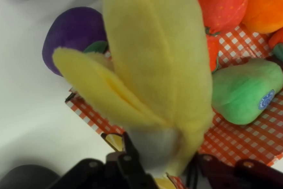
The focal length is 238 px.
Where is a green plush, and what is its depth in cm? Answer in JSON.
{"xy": [250, 90], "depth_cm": 23.5}
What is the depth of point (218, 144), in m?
0.284
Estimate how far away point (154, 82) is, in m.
0.123
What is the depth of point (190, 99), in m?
0.124
